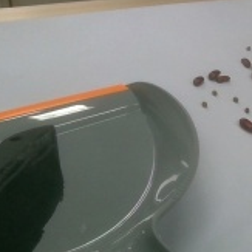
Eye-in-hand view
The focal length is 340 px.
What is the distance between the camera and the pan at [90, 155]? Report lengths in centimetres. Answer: Close to 21.9 centimetres.
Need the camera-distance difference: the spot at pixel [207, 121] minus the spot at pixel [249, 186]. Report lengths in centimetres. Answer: I'd say 5.3 centimetres.
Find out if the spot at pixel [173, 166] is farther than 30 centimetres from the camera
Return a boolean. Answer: False
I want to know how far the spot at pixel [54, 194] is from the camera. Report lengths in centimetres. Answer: The camera is 9.0 centimetres from the spot at pixel [54, 194].
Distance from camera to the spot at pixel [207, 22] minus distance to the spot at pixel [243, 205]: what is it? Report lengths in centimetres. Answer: Looks like 23.4 centimetres.
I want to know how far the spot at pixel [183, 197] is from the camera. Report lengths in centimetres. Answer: It's roughly 19.6 centimetres from the lens.
